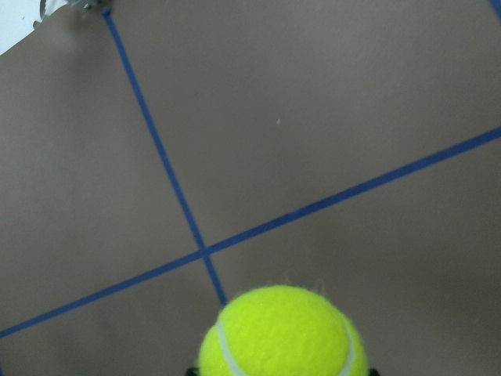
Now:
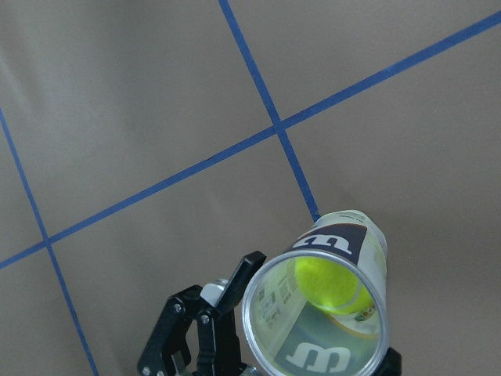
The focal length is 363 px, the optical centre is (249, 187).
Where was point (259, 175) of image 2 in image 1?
[186, 294]
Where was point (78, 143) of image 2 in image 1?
[24, 248]
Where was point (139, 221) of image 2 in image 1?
[76, 328]
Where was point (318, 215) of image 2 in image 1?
hidden
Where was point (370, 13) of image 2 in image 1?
[280, 163]
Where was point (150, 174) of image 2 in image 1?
[88, 284]
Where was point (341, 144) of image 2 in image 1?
[256, 273]
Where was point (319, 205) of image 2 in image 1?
hidden
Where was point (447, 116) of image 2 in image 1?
[343, 258]
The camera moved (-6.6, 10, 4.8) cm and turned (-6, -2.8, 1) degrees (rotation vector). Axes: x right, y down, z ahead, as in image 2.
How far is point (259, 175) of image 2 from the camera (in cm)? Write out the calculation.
Same point in image 1: (186, 294)
Lens distortion: small
Corrected for the turn = (186, 294) rotated by (6, 2.8, -1) degrees = (207, 254)
Parallax in y = 254 − 175 = 79 px
Pixels from centre = 254 − 187 = 67 px
Depth = (focal length × move down − pixels from centre × move ahead) ÷ parallax = (363 × 10 − 67 × 4.8) ÷ 79 = (3630 − 321.6) ÷ 79 = 3308.4 ÷ 79 = 41.9 cm
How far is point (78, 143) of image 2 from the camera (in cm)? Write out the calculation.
Same point in image 1: (24, 248)
Lens distortion: small
Corrected for the turn = (24, 248) rotated by (6, 2.8, -1) degrees = (51, 212)
Parallax in y = 212 − 143 = 69 px
Pixels from centre = 212 − 187 = 25 px
Depth = (focal length × move down − pixels from centre × move ahead) ÷ parallax = (363 × 10 − 25 × 4.8) ÷ 69 = (3630 − 120) ÷ 69 = 3510 ÷ 69 = 50.9 cm
